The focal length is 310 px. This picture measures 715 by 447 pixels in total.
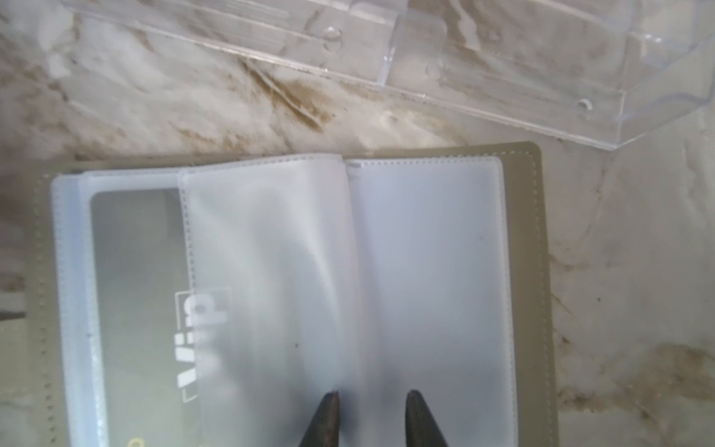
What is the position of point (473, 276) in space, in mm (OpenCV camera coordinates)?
(42, 18, 110)

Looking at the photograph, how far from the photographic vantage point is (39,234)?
9.7 centimetres

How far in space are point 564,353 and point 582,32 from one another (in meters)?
0.117

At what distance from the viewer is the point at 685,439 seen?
11.8 cm

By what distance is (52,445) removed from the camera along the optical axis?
95 mm

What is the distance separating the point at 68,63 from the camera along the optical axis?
100 mm

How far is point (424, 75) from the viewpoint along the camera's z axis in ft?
0.366

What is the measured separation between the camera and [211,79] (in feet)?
0.342

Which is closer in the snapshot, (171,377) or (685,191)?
(171,377)

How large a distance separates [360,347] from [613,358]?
0.102m

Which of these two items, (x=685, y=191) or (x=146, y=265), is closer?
(x=146, y=265)

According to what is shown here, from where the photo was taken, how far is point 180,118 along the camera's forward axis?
0.337ft

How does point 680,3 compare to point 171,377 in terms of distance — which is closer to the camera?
point 171,377

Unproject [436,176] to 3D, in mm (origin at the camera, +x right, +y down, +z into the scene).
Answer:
(29, -16, 110)

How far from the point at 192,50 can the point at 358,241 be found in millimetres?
78

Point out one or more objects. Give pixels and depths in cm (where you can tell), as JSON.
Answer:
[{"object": "taupe card holder", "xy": [526, 294], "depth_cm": 11.3}, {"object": "black VIP card", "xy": [143, 342], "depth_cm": 9.9}, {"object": "clear plastic tray", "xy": [560, 54]}]

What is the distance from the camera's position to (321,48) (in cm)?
10.8

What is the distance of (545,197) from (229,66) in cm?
12.0
